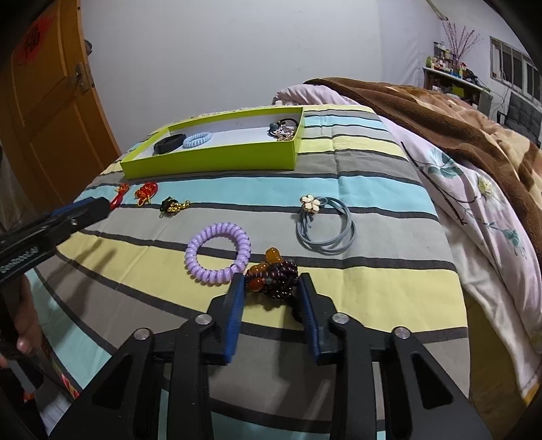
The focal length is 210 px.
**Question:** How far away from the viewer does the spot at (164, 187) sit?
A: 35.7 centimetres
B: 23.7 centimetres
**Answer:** B

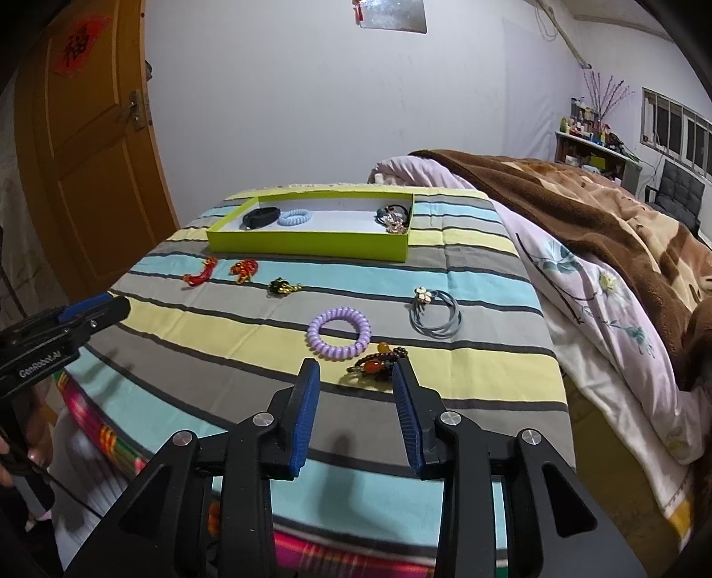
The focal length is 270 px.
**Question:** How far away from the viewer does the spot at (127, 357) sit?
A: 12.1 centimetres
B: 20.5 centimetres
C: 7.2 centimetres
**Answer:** B

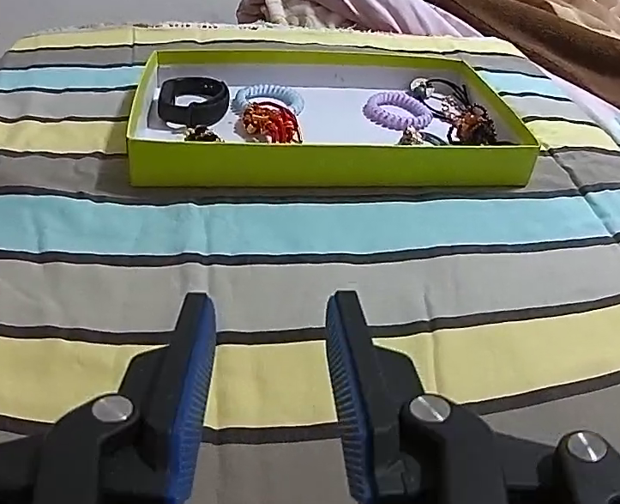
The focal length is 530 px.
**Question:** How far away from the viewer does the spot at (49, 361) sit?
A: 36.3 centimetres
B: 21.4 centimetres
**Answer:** B

